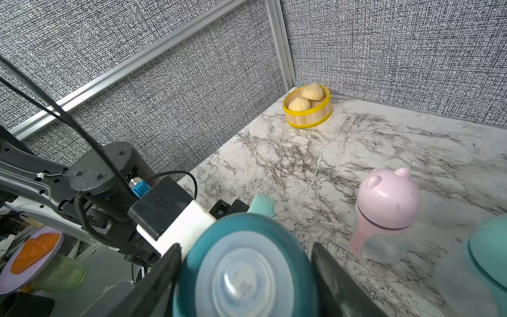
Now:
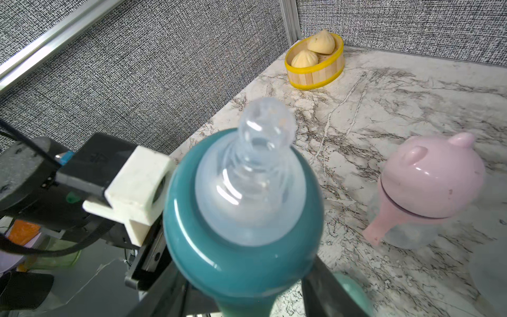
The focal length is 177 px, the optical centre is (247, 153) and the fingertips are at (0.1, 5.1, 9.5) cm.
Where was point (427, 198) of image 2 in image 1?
[385, 213]
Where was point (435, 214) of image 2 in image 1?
[392, 225]
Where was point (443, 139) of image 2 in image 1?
[392, 171]
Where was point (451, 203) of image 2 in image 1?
[400, 216]
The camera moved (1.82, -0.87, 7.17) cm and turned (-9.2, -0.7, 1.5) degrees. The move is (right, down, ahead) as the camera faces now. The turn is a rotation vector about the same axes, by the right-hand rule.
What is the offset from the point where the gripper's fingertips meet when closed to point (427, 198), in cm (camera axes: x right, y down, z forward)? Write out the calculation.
In image 1: (385, 213)
Lens distortion: small
With the camera's turn undone = (385, 213) rotated by (9.2, 0.7, -1.5) degrees = (384, 180)
Disparity in x = 384 - 427 = -43 px
Pixels from centre = 384 - 247 = 137 px
Depth = (focal length * move right - pixels from centre * move ahead) / disparity = (177 * 1.82 - 137 * 7.17) / (-43) = (322.14 - 982.29) / (-43) = -660.15 / (-43) = 15.4 cm
Right of the camera: about 15.8 cm
Down from the camera: about 3.6 cm
Offset = (right, down, depth) - fingertips = (15.8, 3.6, 15.4) - (0.1, 5.1, 9.5) = (15.7, -1.5, 5.9) cm
If I closed now, would that point be between the fingertips? no
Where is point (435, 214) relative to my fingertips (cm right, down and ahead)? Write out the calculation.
In image 1: (392, 225)
Lens distortion: small
With the camera's turn undone = (392, 225) rotated by (9.2, 0.7, -1.5) degrees = (390, 191)
Disparity in x = 390 - 435 = -45 px
Pixels from centre = 390 - 247 = 143 px
Depth = (focal length * move right - pixels from centre * move ahead) / disparity = (177 * 1.82 - 143 * 7.17) / (-45) = (322.14 - 1025.31) / (-45) = -703.17 / (-45) = 15.6 cm
Right of the camera: about 16.7 cm
Down from the camera: about 5.0 cm
Offset = (right, down, depth) - fingertips = (16.7, 5.0, 15.6) - (0.1, 5.1, 9.5) = (16.6, -0.1, 6.1) cm
If I closed now, would that point be between the fingertips? no
